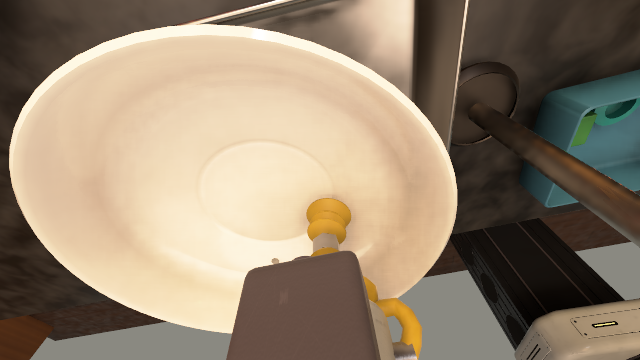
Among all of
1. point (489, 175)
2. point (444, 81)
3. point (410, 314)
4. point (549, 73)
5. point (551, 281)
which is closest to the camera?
point (410, 314)

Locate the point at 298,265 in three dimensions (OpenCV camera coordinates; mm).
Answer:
(-6, 22, 64)

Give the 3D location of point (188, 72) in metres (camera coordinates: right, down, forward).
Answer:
(-0.041, -0.033, 0.075)

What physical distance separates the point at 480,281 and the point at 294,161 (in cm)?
120.4

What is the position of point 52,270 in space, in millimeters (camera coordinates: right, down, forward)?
(-451, 153, 411)

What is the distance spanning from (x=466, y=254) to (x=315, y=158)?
1.221 metres

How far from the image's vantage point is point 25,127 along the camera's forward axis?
0.210ft

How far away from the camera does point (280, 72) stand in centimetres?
7.8

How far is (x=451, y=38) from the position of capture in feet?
0.542

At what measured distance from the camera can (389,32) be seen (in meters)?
0.218

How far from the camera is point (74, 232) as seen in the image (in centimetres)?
9.8

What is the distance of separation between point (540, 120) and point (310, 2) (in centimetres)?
27.3

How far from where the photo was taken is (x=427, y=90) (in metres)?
0.220

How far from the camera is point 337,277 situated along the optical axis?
0.059 meters

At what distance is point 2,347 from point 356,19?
358.3cm

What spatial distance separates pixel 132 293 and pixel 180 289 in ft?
0.074

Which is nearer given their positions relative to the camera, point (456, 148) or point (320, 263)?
point (320, 263)

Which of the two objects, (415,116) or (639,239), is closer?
(415,116)

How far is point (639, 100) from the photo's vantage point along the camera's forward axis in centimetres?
25.5

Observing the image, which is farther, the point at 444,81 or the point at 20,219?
the point at 20,219

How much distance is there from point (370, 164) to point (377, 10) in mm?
171

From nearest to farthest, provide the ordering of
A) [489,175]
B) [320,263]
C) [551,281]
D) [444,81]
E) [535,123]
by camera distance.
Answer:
[320,263], [444,81], [535,123], [489,175], [551,281]

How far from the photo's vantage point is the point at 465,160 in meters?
0.309
